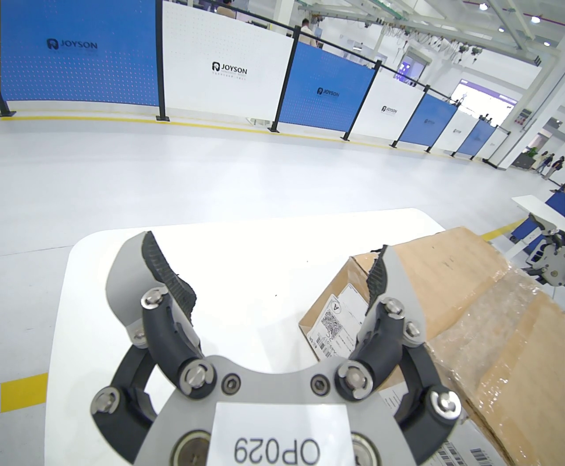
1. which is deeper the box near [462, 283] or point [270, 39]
point [270, 39]
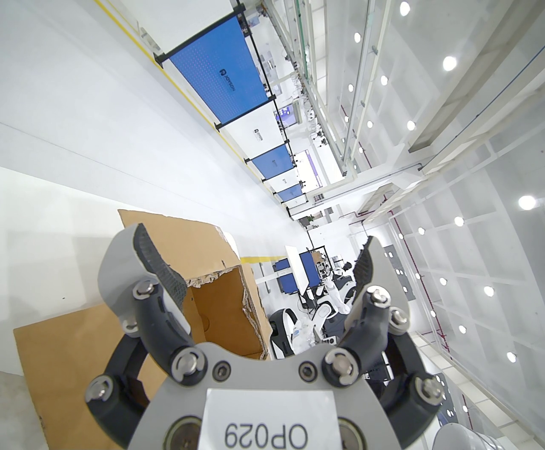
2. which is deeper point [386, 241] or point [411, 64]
point [386, 241]
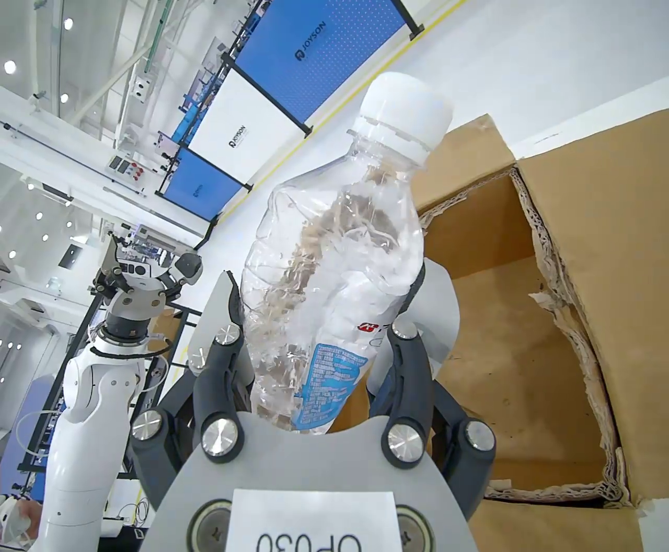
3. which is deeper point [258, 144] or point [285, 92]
point [258, 144]
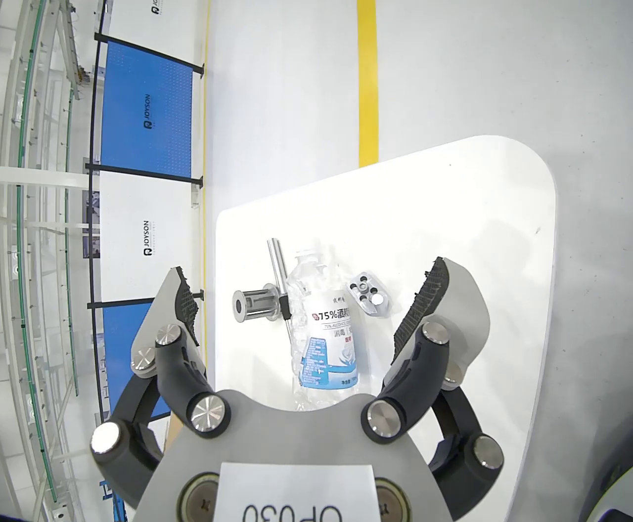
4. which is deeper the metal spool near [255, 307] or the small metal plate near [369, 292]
the metal spool
